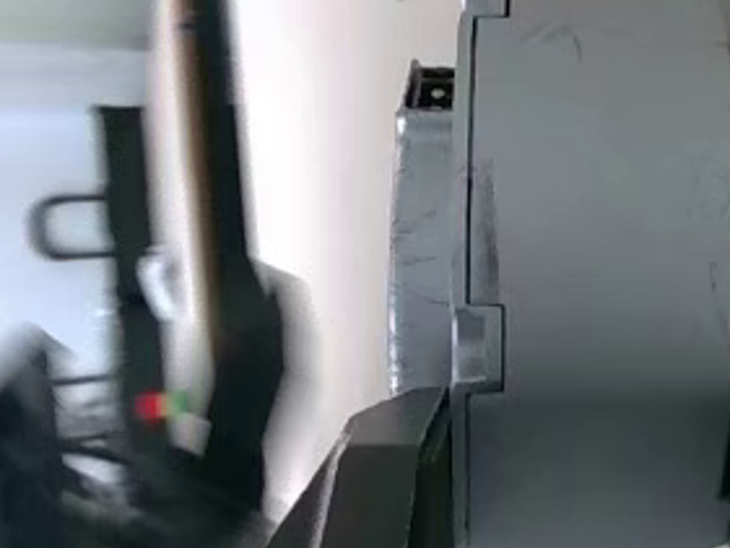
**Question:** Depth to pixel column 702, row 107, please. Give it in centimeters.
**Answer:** I'd say 9 cm.

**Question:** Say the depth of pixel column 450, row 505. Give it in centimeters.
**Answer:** Maybe 9 cm.

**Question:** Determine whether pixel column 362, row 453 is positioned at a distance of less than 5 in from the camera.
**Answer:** Yes

